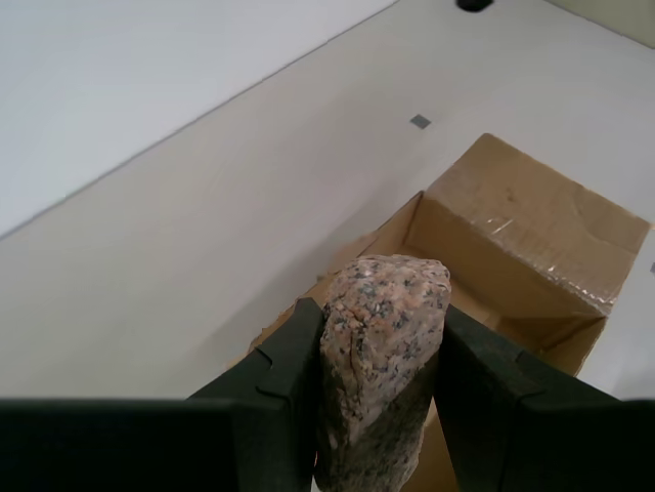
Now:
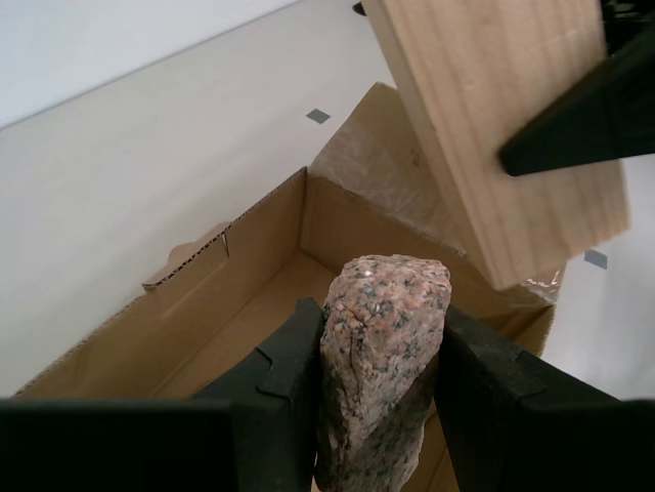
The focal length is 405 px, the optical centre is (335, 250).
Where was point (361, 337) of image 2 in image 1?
moved
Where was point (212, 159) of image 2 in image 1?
[333, 161]
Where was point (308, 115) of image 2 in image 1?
[411, 120]
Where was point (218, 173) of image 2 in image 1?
[338, 174]
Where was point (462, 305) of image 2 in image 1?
[533, 306]
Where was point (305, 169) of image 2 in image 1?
[422, 193]
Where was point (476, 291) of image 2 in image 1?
[546, 298]
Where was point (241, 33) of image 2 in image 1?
[353, 35]
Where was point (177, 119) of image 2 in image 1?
[304, 123]
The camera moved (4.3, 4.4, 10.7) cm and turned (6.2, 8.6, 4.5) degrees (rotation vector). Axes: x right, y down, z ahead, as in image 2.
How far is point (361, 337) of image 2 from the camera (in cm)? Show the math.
Same point in image 1: it moved, so can't triangulate
Depth by eye ≈ 7.3 cm
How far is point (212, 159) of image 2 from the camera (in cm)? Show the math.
Same point in image 1: (333, 161)
Lens distortion: small
With the camera's turn undone = (333, 161) rotated by (-6.2, -8.6, -4.5) degrees = (267, 208)
Shift in x = 267 − 212 = 55 px
Pixels from centre = 267 − 335 = -68 px
Depth = (focal length × move right − pixels from centre × move ahead) / shift = (405 × 4.3 − (-68) × 10.7) / 55 = (1741.5 − (-727.6)) / 55 = 2469.1 / 55 = 44.9 cm
